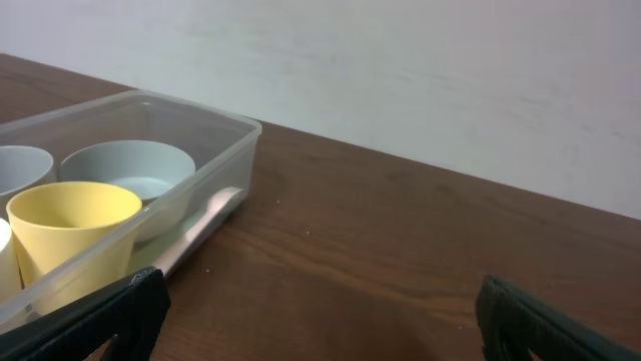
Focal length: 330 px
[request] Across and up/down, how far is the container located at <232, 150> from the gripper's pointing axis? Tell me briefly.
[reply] Go 8.1 centimeters to the left and 3.1 centimeters down.
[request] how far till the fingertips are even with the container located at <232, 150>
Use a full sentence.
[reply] Only counting the approach direction, the container located at <232, 150> is forward of the fingertip plane by 21.5 centimeters.
